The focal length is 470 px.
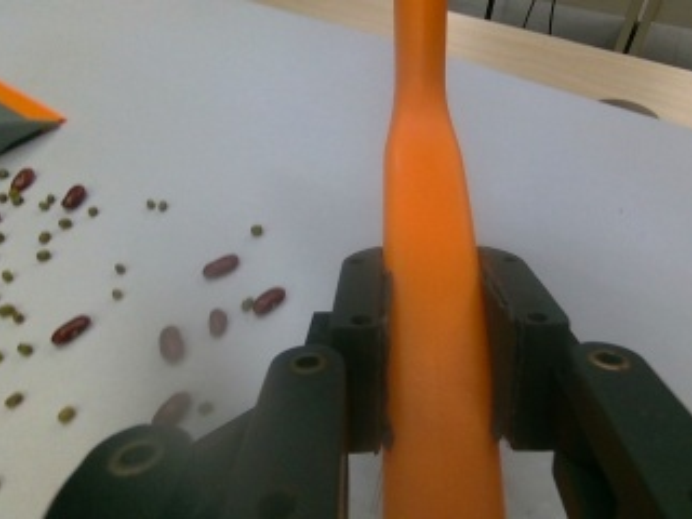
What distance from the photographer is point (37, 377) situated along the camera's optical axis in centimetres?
19.1

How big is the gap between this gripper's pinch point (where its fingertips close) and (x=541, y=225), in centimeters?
12.7

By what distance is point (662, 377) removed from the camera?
16.4 centimetres

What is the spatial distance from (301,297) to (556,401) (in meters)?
0.141

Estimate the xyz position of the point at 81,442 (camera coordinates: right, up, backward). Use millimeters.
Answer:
(-93, -64, -173)

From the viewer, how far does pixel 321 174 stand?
0.817 feet

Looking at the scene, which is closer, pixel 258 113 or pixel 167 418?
pixel 167 418

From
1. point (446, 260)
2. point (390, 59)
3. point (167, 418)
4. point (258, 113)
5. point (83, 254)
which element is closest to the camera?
point (446, 260)

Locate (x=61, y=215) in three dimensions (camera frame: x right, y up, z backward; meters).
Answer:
(-0.142, 0.022, -0.248)

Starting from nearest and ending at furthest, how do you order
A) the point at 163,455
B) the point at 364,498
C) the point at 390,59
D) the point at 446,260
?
the point at 163,455
the point at 446,260
the point at 364,498
the point at 390,59

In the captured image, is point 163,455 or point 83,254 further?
point 83,254

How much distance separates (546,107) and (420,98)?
20.1cm

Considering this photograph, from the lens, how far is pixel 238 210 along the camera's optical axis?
0.237 m

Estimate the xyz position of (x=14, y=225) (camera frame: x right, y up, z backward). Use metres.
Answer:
(-0.163, 0.017, -0.245)

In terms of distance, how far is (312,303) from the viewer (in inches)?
7.84

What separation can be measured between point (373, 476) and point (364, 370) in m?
0.093

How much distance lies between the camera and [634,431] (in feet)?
0.169

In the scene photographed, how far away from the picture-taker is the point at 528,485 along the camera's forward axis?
14.7cm

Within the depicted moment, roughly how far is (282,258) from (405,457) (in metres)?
0.148

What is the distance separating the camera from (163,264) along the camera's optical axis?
220mm

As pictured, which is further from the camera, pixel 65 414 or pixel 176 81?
pixel 176 81

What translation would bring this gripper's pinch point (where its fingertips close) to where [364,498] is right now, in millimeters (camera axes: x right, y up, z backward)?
(-12, -71, -40)

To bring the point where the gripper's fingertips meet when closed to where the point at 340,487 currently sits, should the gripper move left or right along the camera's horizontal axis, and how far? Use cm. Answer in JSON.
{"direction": "left", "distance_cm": 1.9}

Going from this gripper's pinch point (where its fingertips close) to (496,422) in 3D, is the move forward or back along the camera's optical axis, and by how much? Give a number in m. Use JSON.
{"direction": "back", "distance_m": 0.032}

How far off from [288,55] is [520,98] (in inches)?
6.25

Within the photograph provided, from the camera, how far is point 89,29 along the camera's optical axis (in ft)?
1.227
